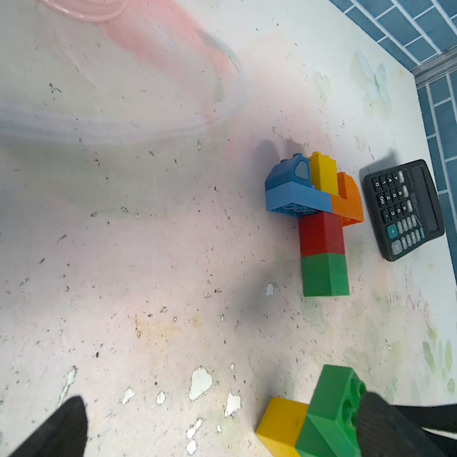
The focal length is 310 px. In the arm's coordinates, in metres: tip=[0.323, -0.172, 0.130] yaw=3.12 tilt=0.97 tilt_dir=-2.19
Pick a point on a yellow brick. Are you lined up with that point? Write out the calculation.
Yellow brick: pixel (279, 428)
Where the gripper would land if it went straight down: (92, 359)
Error right in the image ≈ 0.133 m
Error up in the image ≈ -0.051 m
Image right, in the arm's axes = (cos(yaw), sin(yaw)) = (cos(3.12), sin(3.12)) = (-1.000, 0.022)
Image up, in the arm's axes = (-sin(yaw), cos(yaw)) = (-0.022, -1.000)
Move = error right × image right + error up × image up = 0.133 × (-1.000, 0.022) + (-0.051) × (-0.022, -1.000) = (-0.132, 0.054) m
Target = tip + move = (0.323, -0.172) + (-0.132, 0.054) = (0.191, -0.118) m
Distance to move = √((-0.132)² + 0.054²) = 0.143 m
Lined up (within 0.02 m)? 0.143 ≥ 0.02, so no
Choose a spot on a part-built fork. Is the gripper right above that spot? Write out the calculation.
Part-built fork: pixel (323, 231)
Where the gripper would land if it went straight down: (92, 359)
Error right in the image ≈ 0.198 m
Error up in the image ≈ 0.097 m
Image right, in the arm's axes = (cos(yaw), sin(yaw)) = (cos(3.12), sin(3.12)) = (-1.000, 0.022)
Image up, in the arm's axes = (-sin(yaw), cos(yaw)) = (-0.022, -1.000)
Move = error right × image right + error up × image up = 0.198 × (-1.000, 0.022) + 0.097 × (-0.022, -1.000) = (-0.200, -0.093) m
Target = tip + move = (0.323, -0.172) + (-0.200, -0.093) = (0.123, -0.265) m
Distance to move = √((-0.200)² + (-0.093)²) = 0.221 m
Lined up (within 0.02 m)? 0.221 ≥ 0.02, so no
